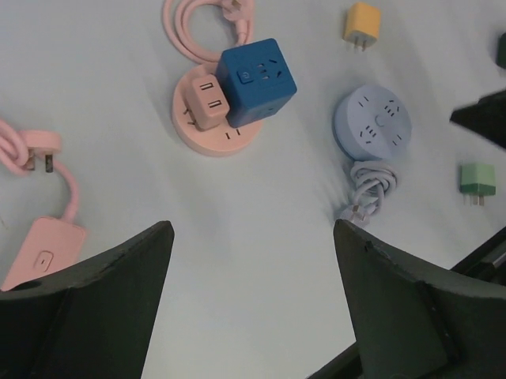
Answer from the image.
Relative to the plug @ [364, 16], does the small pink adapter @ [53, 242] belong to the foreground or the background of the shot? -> The foreground.
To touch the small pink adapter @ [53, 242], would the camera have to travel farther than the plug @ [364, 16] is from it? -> No.
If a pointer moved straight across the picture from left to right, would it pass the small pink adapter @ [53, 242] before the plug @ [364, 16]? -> Yes.
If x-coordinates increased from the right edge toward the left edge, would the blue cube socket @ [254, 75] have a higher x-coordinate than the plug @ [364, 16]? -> Yes.
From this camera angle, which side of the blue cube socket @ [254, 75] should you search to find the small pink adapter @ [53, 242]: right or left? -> Left.
